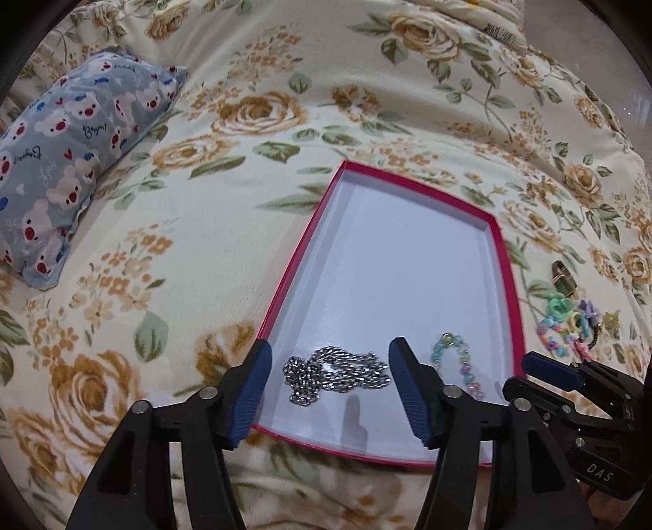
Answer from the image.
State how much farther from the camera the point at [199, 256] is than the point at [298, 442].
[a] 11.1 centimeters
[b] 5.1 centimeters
[a]
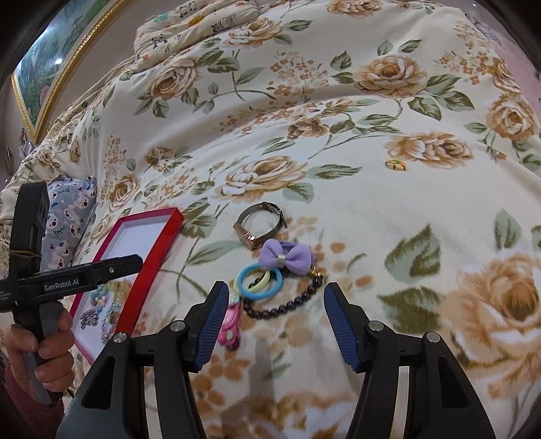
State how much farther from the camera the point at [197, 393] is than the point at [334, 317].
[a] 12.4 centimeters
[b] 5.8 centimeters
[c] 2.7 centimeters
[c]
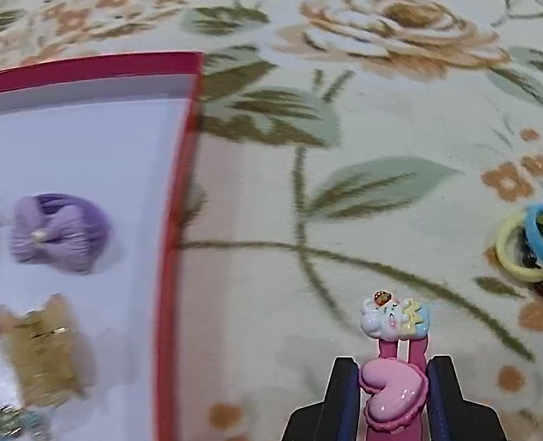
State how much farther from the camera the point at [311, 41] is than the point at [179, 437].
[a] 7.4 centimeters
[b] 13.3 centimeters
[b]
